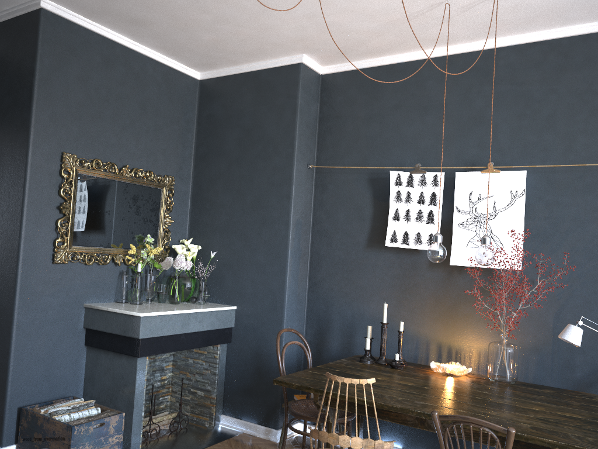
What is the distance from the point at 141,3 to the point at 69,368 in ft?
8.39

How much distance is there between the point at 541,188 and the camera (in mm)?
3378

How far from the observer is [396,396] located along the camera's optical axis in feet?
8.78

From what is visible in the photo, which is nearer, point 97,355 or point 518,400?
point 518,400

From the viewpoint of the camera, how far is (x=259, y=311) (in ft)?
13.6

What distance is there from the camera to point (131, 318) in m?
3.50

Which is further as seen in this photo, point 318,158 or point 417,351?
point 318,158

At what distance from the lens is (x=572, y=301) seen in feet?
10.6

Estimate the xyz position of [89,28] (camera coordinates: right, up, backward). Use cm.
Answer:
(-150, 147, -372)

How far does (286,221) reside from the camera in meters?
4.07

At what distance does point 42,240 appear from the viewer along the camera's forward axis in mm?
3487

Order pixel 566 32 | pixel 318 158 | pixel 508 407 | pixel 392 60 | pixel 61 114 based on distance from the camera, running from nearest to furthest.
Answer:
pixel 508 407
pixel 566 32
pixel 61 114
pixel 392 60
pixel 318 158

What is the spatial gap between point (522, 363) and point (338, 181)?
189 centimetres

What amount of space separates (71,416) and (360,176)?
2.63 meters

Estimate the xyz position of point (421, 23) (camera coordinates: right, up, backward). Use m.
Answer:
(0.81, 1.38, -3.41)

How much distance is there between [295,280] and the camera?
412cm

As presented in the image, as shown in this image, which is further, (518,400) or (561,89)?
(561,89)

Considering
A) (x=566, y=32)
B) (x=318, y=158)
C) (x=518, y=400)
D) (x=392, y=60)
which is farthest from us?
(x=318, y=158)

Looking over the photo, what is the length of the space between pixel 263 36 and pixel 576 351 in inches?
118

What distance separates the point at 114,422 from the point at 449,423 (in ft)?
6.96

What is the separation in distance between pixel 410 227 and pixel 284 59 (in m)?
1.70

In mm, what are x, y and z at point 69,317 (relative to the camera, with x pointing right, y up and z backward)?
(-1625, -598, -3671)

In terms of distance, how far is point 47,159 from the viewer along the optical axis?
3.50 metres
